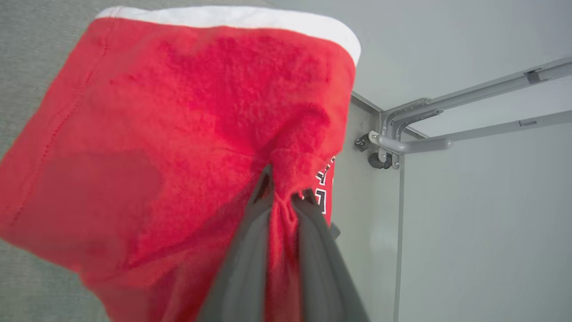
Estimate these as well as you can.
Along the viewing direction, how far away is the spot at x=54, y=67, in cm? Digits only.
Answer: 13.8
